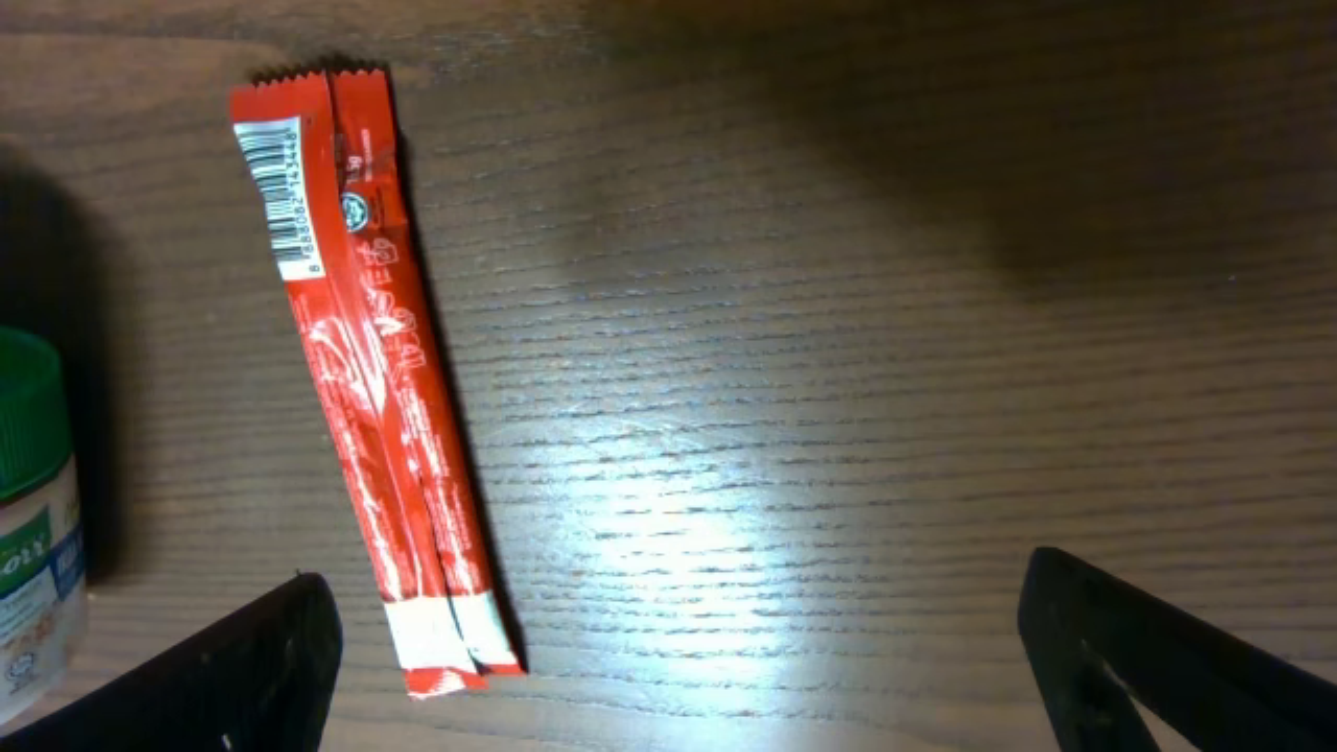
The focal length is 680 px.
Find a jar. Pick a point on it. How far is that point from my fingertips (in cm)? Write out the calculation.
Where the fingertips would meet: pixel (661, 622), depth ≈ 9.5 cm
Jar: pixel (44, 596), depth ≈ 15.9 cm
Forward = object depth - fingertip depth = 15.9 - 9.5 = 6.4 cm
Right of the fingertips ≈ -14.6 cm
Down from the fingertips ≈ 1.8 cm
Total distance = √(forward² + right² + down²) = √(6.4² + (-14.6)² + 1.8²) = 16.0 cm
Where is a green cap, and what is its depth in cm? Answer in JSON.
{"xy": [34, 418], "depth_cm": 15.1}
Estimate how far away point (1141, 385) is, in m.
0.141
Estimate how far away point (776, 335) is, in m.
0.147
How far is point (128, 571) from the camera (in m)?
0.190
